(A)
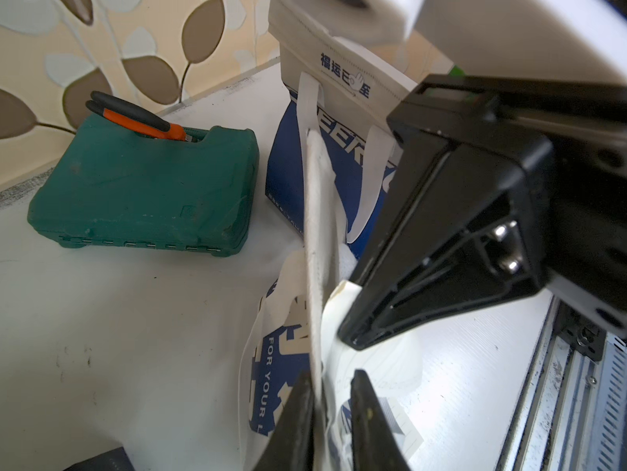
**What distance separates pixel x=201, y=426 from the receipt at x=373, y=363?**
24.4cm

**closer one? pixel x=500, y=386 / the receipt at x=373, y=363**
the receipt at x=373, y=363

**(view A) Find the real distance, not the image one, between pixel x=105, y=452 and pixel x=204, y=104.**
49.4cm

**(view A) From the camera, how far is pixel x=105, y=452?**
27.7cm

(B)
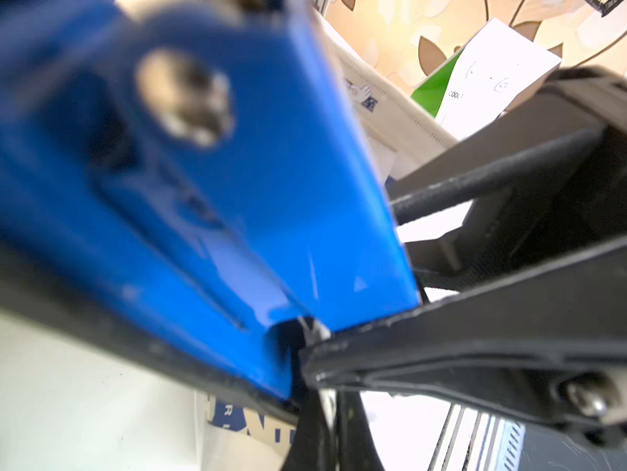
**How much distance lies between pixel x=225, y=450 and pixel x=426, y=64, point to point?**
77.4cm

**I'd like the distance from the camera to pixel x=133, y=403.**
26.4cm

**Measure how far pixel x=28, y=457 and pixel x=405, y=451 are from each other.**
37.0cm

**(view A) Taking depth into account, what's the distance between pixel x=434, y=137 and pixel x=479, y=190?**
2.8cm

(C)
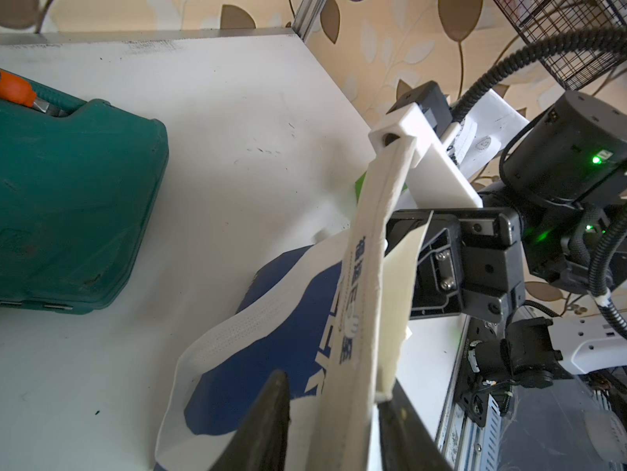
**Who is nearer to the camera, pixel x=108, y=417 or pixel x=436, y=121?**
pixel x=436, y=121

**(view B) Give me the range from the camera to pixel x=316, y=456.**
6.0cm

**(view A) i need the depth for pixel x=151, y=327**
33.2cm

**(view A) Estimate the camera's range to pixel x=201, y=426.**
29.2cm

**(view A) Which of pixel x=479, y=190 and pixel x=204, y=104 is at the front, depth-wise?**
pixel x=479, y=190

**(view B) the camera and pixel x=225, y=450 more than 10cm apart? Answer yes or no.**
yes

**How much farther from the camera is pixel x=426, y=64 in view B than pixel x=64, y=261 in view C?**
40.2cm

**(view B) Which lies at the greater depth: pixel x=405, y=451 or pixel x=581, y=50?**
pixel x=581, y=50

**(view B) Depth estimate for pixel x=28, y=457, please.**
23.3cm

